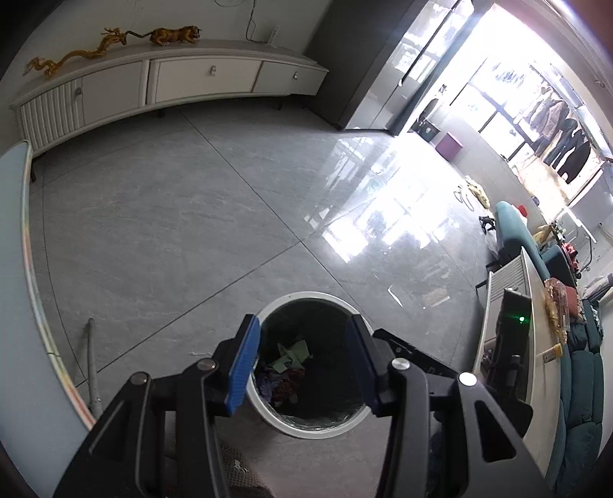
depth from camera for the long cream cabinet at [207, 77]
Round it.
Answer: around 80 cm
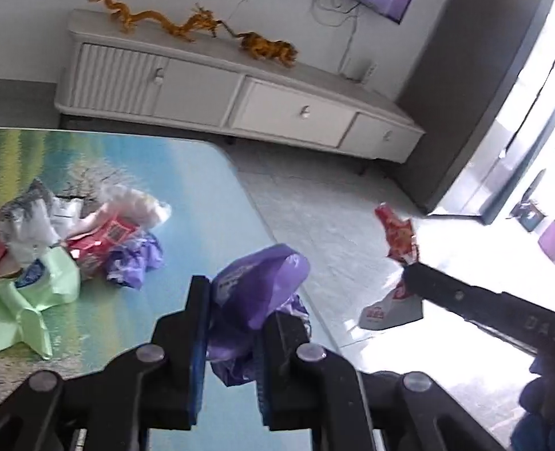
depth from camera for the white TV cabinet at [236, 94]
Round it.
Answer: around 122 cm
